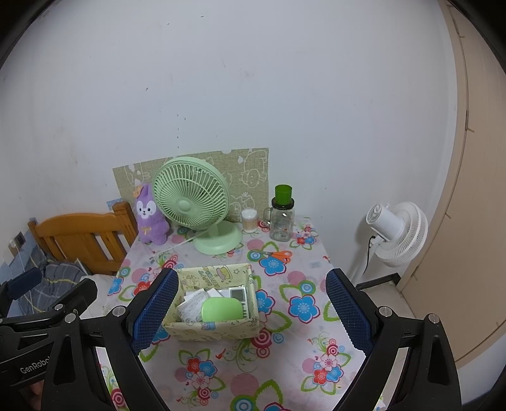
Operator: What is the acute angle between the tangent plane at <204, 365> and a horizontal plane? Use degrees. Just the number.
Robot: 0
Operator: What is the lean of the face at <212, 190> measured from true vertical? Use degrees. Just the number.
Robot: 7
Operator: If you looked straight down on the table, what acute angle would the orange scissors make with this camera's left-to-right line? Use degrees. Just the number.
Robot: 20
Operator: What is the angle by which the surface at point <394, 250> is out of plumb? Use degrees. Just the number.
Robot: 27
